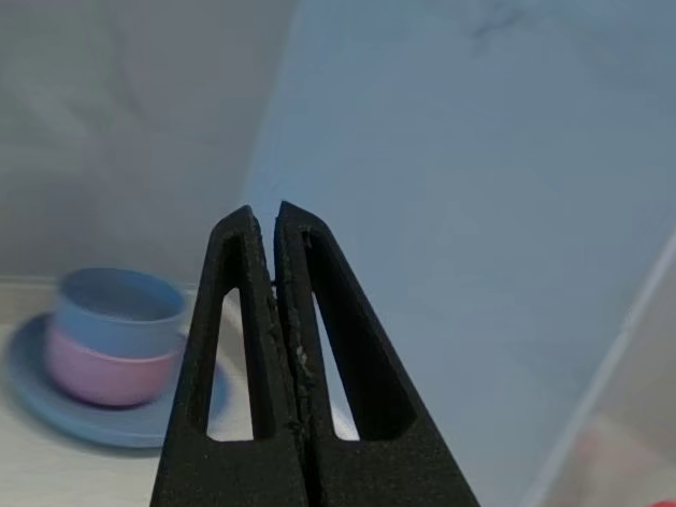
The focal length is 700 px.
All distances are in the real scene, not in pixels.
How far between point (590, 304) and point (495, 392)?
3.49 inches

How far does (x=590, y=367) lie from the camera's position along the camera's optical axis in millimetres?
435

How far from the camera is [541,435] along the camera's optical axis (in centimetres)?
45.8

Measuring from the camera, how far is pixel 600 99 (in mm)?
437

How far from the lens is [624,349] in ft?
1.391

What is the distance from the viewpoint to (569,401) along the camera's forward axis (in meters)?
0.444

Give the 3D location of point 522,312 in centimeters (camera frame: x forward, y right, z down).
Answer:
(47.1, 11.4, 3.8)

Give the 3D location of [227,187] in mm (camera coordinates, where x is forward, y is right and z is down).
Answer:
(775, -128, -74)

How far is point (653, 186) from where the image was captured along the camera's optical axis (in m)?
0.411

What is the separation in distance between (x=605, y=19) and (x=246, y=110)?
403 millimetres

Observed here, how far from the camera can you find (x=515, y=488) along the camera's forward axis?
0.470 m

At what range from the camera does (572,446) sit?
0.445 metres

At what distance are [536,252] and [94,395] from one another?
0.343 m

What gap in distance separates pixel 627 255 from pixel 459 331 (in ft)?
0.422

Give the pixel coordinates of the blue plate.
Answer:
(91, 410)
